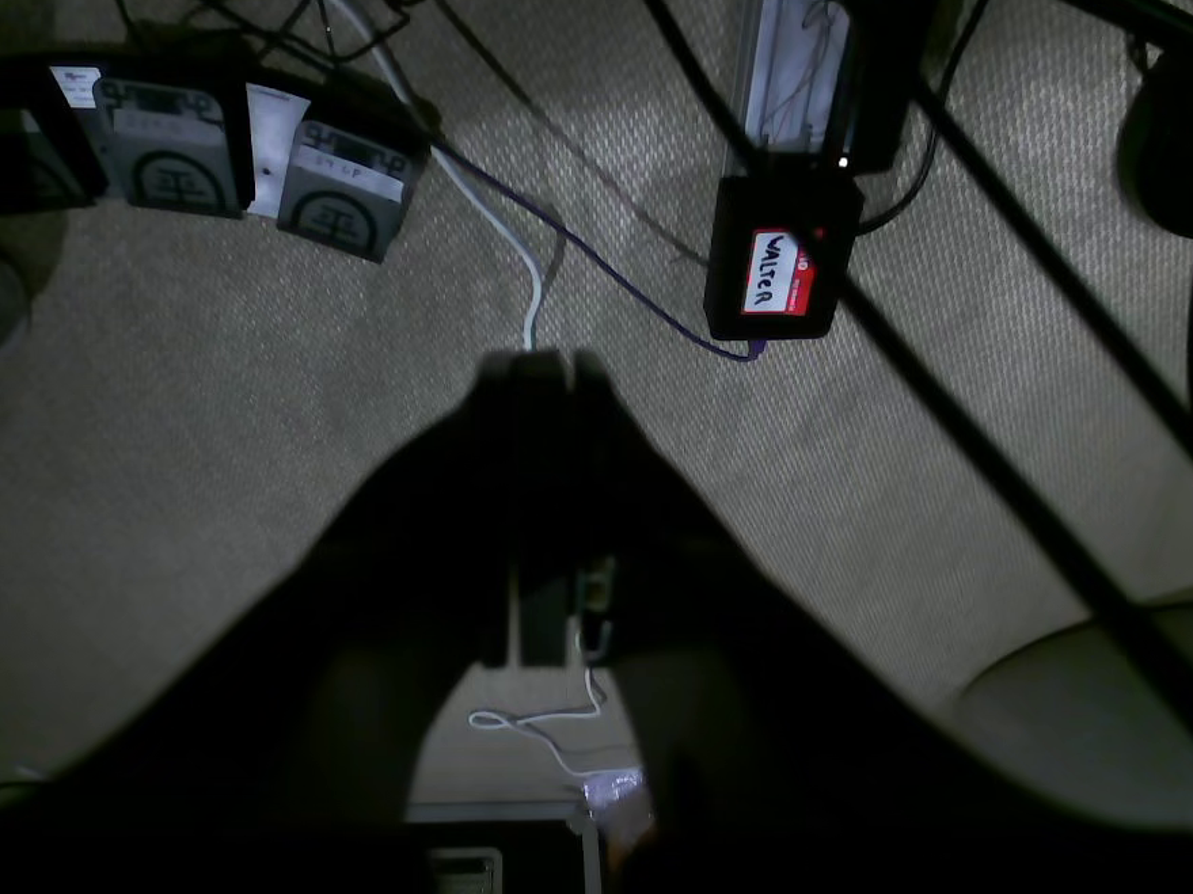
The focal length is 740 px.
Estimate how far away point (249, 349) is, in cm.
60.7
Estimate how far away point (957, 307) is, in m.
0.58
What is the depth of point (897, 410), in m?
0.65
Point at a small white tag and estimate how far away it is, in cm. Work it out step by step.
Position in the image: (310, 159)
Edges: (295, 154), (402, 192)
Size in pixels = sqrt((402 - 295)^2 + (192 - 154)^2) = 114 px
Real size ≈ 7.4 cm
Depth = focal length * real size / size in pixels = 740 * 7.4 / 114 = 48.0 cm
